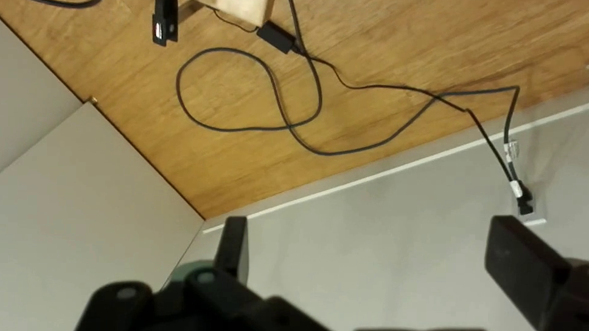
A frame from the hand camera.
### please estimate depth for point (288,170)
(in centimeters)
I'd say 171.6 centimeters.

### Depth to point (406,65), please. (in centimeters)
It's 128.5 centimeters away.

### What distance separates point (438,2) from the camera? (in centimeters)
It's roughly 115.2 centimeters from the lens.

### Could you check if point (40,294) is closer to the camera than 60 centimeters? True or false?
False.

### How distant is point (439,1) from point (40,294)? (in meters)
About 1.529 meters.

